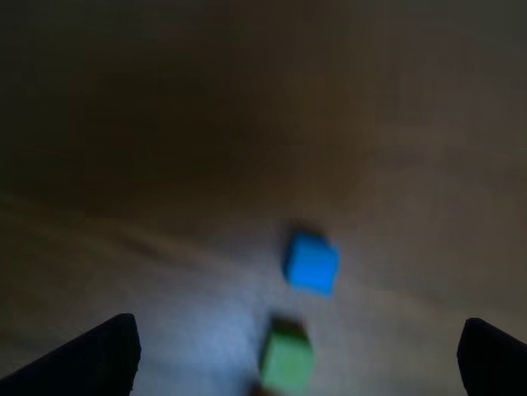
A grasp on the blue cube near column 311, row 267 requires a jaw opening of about 29 mm.
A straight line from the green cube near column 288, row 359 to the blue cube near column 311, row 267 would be 53 mm long.
